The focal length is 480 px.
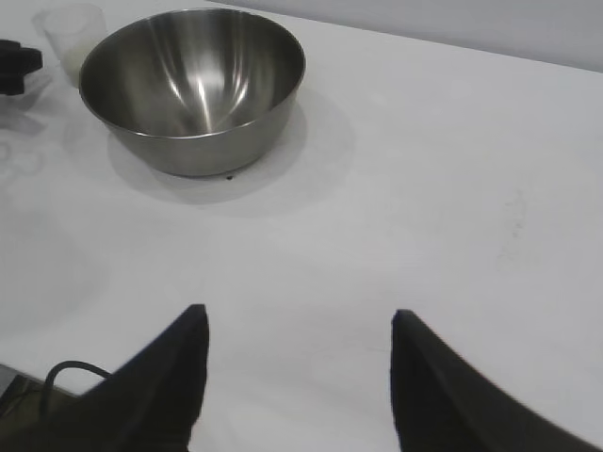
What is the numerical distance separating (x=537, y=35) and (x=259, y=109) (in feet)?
1.16

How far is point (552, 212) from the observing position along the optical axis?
0.44m

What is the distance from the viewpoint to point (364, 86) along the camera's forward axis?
56.4 centimetres

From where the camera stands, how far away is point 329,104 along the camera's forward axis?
1.777 feet

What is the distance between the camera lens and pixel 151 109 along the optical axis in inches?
19.32

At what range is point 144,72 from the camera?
0.49 meters

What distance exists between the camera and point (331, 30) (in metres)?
0.64

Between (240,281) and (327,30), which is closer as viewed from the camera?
(240,281)

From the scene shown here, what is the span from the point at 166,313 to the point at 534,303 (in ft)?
0.94

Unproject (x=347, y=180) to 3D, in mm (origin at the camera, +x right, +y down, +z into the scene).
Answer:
(41, -34, 467)

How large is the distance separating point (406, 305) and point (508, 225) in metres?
0.13

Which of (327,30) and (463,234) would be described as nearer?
(463,234)

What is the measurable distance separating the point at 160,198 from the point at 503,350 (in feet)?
1.04

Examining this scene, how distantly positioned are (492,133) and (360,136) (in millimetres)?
138

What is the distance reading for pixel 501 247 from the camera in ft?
1.36

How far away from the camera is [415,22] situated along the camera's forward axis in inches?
25.08

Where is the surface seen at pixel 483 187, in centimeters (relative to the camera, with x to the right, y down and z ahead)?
(17.0, -2.6, 46.0)

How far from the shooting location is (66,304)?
15.01 inches

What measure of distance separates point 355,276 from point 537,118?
0.953 ft

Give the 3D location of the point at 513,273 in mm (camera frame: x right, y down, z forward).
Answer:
(172, 48, 399)
